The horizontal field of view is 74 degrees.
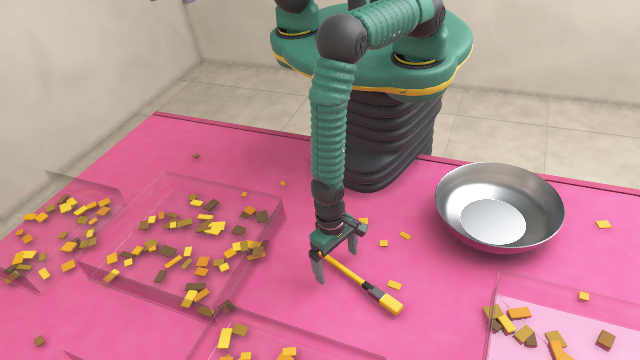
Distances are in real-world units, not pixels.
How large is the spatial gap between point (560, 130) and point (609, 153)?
304 mm

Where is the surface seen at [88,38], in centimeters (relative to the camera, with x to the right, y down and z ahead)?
(-154.7, -94.6, 286.6)

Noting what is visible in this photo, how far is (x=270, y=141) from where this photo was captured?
158.7 centimetres

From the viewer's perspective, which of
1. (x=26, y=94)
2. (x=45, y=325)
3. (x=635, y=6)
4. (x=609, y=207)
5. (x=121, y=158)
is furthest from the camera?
(x=26, y=94)

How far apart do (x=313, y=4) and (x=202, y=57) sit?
117.13 inches

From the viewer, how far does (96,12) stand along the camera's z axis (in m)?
2.885

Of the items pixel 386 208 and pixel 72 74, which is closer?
pixel 386 208

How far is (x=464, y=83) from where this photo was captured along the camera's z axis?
10.146ft

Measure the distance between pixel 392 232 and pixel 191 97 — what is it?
269.6 centimetres

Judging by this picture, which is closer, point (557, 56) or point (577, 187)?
point (577, 187)

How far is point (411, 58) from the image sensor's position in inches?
41.52

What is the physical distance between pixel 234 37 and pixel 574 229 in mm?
3148

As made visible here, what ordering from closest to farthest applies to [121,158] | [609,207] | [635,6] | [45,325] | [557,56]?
[45,325], [609,207], [121,158], [635,6], [557,56]

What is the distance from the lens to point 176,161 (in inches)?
61.22

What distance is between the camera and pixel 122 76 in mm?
3177

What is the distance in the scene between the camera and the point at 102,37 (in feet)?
9.718

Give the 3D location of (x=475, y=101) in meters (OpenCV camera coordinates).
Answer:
(1.082, -0.546, 2.983)

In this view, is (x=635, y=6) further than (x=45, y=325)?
Yes

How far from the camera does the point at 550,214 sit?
1.130 m

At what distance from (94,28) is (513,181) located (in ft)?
9.353

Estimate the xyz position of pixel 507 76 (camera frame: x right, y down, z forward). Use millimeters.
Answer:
(1285, -709, 2939)

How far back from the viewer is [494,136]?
2671 millimetres

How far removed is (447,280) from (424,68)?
0.519m
